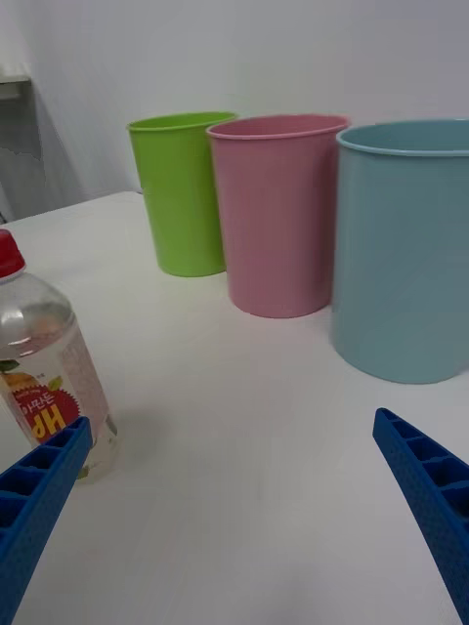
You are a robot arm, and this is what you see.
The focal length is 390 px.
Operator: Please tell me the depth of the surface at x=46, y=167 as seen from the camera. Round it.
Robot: 163 cm
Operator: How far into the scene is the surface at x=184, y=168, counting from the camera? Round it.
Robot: 52 cm
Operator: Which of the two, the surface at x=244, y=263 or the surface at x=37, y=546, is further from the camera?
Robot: the surface at x=244, y=263
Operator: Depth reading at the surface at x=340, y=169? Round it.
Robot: 34 cm
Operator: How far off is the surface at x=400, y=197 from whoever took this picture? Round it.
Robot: 29 cm
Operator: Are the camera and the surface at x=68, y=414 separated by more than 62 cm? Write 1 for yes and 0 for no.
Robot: 0
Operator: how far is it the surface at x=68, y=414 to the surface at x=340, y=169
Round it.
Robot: 30 cm
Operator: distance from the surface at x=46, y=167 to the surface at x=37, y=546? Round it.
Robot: 184 cm
